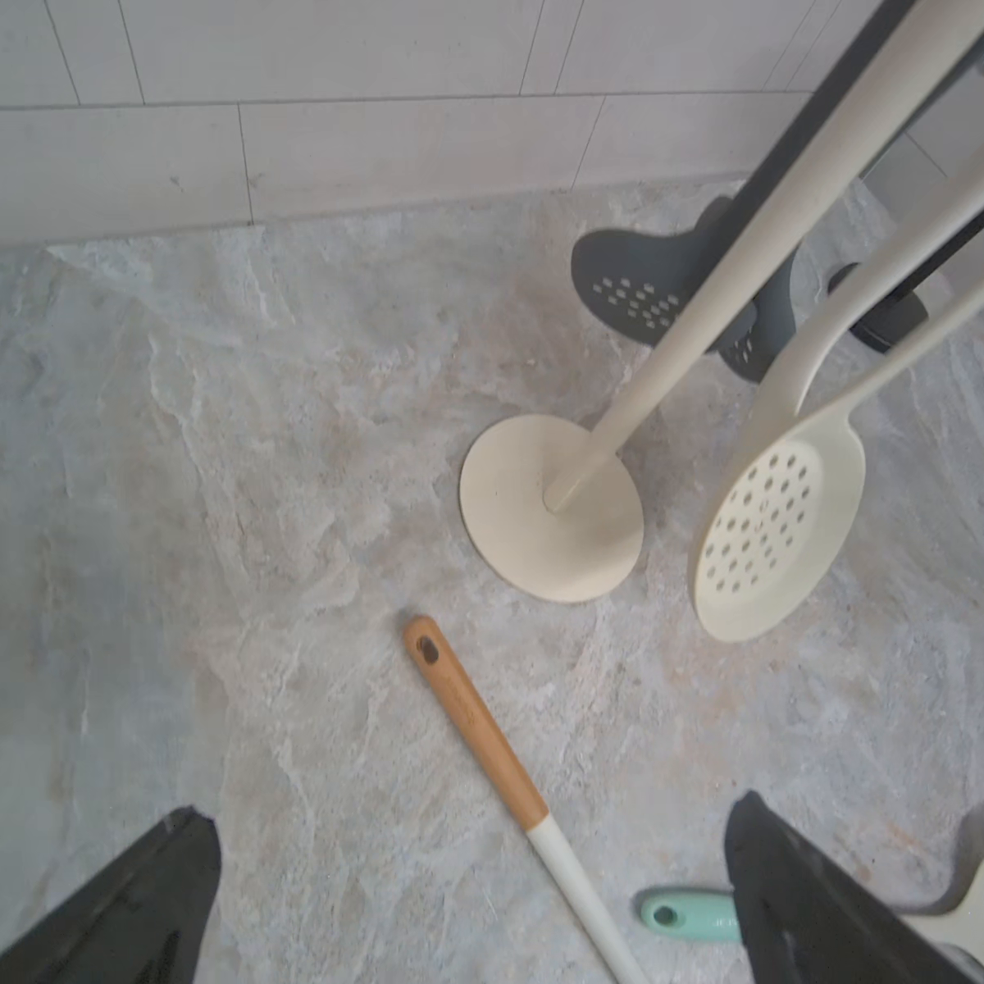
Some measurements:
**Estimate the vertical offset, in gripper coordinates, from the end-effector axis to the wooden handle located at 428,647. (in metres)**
0.117 m down

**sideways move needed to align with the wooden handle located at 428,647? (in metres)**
0.027 m left

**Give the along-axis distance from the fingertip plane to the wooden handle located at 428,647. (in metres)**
0.187 m

